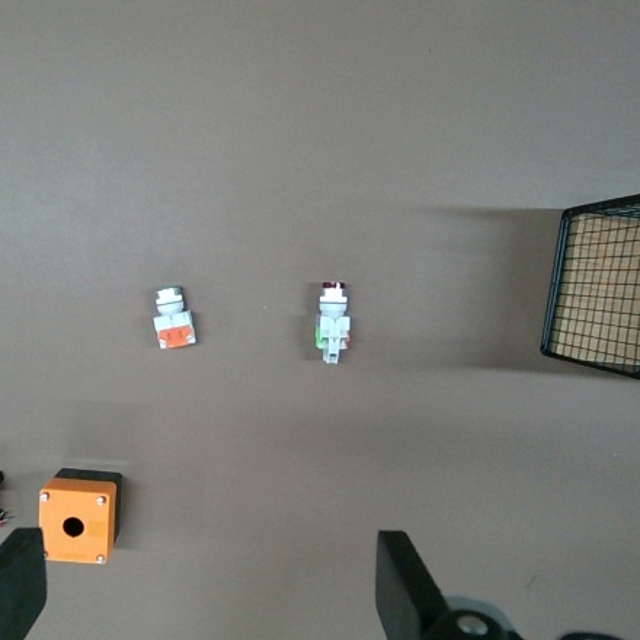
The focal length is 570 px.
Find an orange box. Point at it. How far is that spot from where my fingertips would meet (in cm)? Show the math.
Where the fingertips would meet: pixel (210, 562), depth ≈ 16.4 cm
Orange box: pixel (82, 502), depth ≈ 57.3 cm
Ahead = object depth − fingertip depth = 57.3 − 16.4 = 40.9 cm
Right of the fingertips ≈ -15.7 cm
Down from the fingertips ≈ 9.4 cm
Total distance = √(ahead² + right² + down²) = √(40.9² + (-15.7)² + 9.4²) = 44.8 cm
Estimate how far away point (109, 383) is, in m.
0.621
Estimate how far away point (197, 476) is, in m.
0.635
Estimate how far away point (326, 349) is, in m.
0.588
